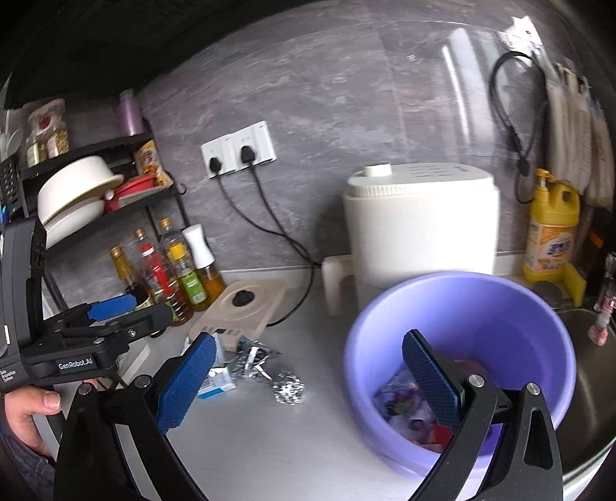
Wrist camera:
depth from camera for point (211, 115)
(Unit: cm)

42.7 cm

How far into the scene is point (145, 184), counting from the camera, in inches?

17.0 in

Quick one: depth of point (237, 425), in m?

0.271 m

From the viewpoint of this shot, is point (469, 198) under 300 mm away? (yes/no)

yes

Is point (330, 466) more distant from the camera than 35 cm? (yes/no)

no

